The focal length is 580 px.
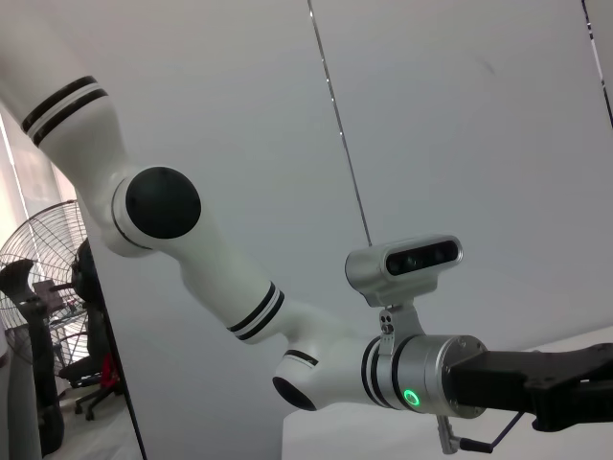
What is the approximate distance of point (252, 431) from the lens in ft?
2.869

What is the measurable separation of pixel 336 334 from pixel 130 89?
522mm

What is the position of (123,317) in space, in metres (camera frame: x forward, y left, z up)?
(0.865, 0.282, -0.128)

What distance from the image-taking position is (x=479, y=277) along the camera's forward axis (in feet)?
2.853

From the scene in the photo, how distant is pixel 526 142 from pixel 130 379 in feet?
2.244

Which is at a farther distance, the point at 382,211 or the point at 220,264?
the point at 382,211

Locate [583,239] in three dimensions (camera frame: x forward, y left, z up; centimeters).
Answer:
(86.9, -40.2, -1.1)

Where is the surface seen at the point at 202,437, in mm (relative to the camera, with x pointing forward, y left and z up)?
(874, 165, -308)

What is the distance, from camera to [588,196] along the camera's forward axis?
86.7 centimetres

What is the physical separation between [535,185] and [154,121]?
56.9 centimetres

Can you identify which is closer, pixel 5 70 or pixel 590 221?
pixel 5 70

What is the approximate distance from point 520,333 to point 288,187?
0.410 metres

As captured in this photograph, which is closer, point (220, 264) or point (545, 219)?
point (220, 264)

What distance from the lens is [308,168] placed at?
0.857 m

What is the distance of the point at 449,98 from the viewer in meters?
0.859

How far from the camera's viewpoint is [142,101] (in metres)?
0.848

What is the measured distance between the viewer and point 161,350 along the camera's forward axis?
86.8 centimetres

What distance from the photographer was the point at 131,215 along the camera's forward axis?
44.9cm

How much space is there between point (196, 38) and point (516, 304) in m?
0.612

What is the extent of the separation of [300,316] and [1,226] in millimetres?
3184

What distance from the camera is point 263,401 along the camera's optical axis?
872 millimetres
